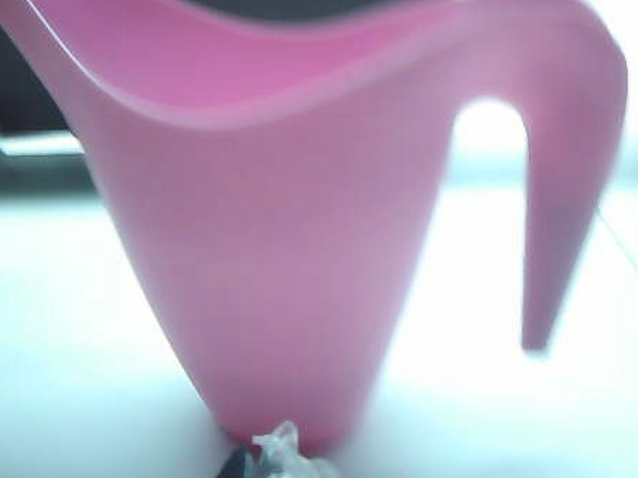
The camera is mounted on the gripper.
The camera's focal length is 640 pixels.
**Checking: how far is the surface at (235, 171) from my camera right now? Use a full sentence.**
The estimated depth of the surface at (235, 171) from the camera is 0.208 metres.

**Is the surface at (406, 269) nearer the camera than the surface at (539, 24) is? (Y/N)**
N

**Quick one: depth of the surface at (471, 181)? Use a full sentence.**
In camera coordinates, the surface at (471, 181) has a depth of 0.558 metres.

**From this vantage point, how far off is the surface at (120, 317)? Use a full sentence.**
The range from the camera to the surface at (120, 317) is 0.411 metres.

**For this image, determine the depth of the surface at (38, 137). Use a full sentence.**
The camera depth at the surface at (38, 137) is 0.636 metres.

